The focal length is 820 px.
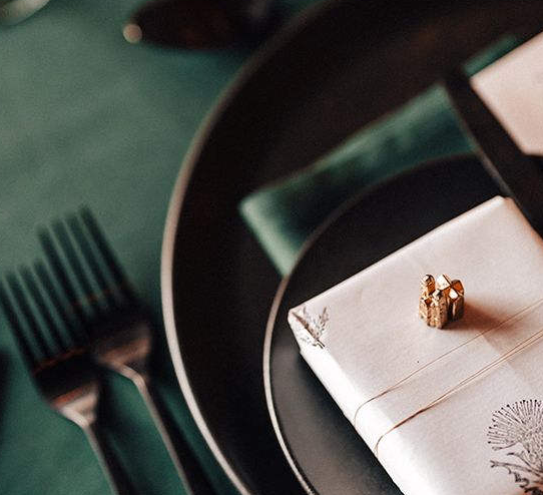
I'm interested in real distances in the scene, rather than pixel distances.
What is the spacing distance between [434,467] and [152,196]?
0.32 meters

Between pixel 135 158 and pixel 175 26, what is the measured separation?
11cm

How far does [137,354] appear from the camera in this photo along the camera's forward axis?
487 mm

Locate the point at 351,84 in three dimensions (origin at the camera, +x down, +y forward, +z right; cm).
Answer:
(-11, 55, 5)

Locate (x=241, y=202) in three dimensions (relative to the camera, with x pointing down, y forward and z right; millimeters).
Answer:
(-27, 510, -18)

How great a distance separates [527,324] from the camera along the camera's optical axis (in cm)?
35

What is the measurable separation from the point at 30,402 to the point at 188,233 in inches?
5.6

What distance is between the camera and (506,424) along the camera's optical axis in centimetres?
33

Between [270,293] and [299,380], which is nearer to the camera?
[299,380]

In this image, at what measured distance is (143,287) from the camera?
0.54 m

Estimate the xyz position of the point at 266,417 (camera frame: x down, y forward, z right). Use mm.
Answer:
(89, 427, -2)

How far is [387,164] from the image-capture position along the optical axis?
1.64ft

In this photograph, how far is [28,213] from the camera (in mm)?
588

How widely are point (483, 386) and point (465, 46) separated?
0.93 feet

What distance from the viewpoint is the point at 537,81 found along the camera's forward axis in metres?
0.49

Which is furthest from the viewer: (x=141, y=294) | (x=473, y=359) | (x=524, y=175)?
(x=141, y=294)

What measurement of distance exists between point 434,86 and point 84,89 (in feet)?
0.89

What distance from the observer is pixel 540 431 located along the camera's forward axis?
1.07 ft

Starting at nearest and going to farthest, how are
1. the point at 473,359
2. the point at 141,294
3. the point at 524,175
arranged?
the point at 473,359 < the point at 524,175 < the point at 141,294

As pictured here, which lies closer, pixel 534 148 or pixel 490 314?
pixel 490 314

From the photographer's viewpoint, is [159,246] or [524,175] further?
[159,246]

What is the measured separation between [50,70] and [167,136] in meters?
0.12

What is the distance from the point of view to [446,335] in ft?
1.17
